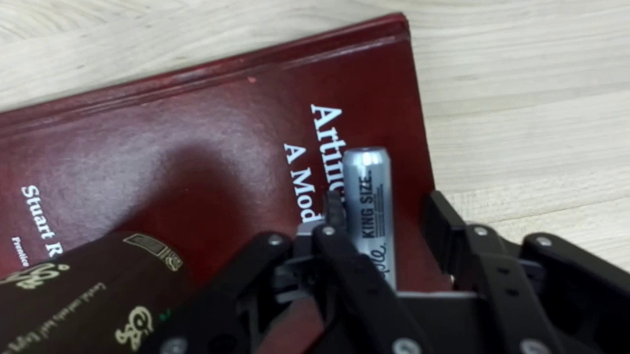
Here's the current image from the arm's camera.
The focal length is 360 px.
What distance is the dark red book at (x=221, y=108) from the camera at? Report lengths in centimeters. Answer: ~16.4 centimeters
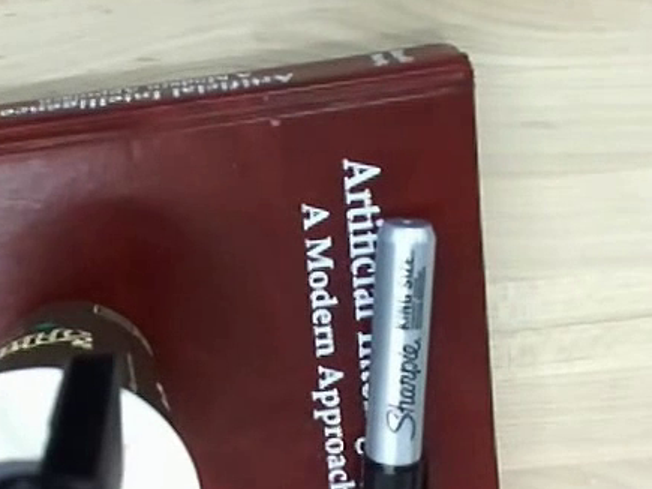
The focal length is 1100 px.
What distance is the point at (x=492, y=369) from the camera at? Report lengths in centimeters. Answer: ~46.8 centimeters
